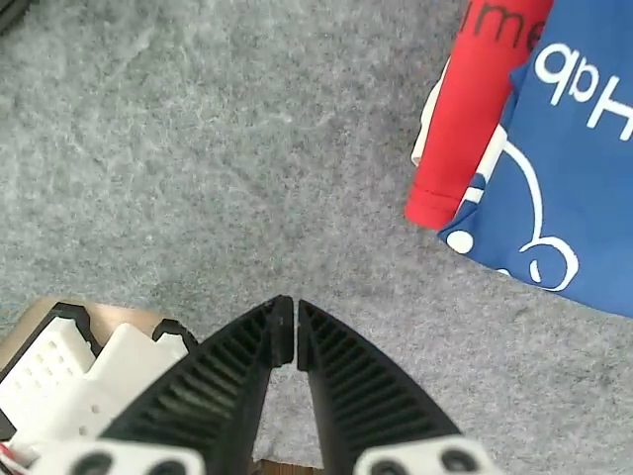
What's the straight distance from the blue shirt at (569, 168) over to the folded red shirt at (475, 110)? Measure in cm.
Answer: 4.2 cm
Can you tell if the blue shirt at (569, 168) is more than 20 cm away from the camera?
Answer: no
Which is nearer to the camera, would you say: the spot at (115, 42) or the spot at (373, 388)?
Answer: the spot at (373, 388)
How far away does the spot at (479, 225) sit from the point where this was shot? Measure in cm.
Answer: 17.7 cm
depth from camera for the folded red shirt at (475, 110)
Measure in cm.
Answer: 17.8 cm
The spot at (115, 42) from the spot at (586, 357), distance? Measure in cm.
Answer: 30.5 cm
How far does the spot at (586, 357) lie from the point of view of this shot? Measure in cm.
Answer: 27.3 cm
